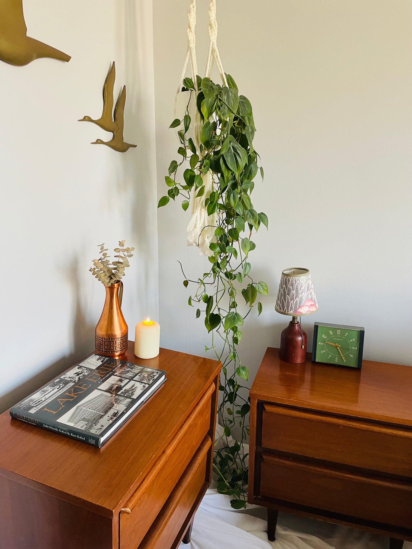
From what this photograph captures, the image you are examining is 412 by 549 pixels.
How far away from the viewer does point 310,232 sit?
4.74 ft

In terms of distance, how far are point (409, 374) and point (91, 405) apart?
109 centimetres

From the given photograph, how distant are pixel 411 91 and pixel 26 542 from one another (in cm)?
166

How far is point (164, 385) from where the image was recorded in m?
1.03

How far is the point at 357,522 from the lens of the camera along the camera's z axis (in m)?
1.20

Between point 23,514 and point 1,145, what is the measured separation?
2.64 ft

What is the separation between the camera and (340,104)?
1325mm

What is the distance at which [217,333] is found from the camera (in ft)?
5.36

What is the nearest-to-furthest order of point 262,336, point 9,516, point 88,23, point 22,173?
point 9,516 < point 22,173 < point 88,23 < point 262,336

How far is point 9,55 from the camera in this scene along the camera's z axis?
0.85 m

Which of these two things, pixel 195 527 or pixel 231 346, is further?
pixel 231 346

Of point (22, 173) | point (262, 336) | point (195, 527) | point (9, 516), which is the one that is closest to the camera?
point (9, 516)

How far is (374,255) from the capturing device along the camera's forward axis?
138cm

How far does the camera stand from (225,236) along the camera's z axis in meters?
1.26

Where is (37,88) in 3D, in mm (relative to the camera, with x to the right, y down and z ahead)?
(-428, -474, 943)

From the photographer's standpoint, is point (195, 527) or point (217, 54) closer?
point (217, 54)

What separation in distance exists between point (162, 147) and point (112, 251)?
0.53 metres

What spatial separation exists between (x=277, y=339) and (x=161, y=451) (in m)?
0.87

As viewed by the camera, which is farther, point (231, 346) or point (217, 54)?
point (231, 346)

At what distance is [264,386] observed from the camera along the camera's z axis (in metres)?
1.23

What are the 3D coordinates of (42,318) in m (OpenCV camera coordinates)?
(-0.46, 0.12, 1.04)

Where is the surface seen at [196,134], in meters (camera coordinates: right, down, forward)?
(-0.03, -0.43, 1.15)

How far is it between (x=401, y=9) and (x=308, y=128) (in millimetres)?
449
